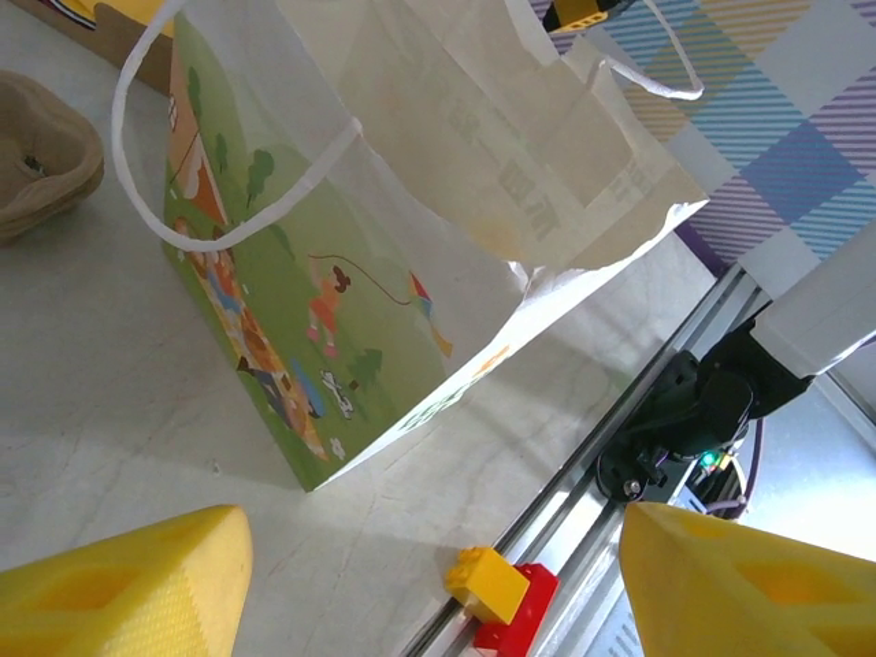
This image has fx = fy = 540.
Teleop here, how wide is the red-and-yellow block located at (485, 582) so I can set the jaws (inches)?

1.9

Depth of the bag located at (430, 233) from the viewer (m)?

0.159

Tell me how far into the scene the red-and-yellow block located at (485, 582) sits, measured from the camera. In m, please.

0.345

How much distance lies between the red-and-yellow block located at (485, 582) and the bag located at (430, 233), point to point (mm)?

269

